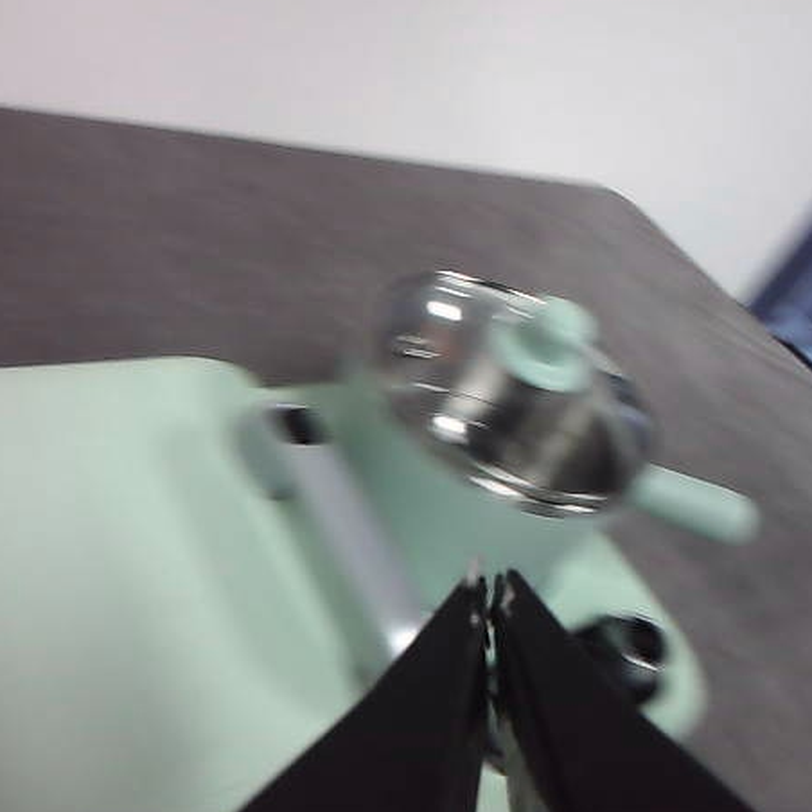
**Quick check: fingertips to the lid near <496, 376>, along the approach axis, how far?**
0.261 m.

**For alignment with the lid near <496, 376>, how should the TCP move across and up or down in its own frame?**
0.001 m to the right / 0.052 m down.

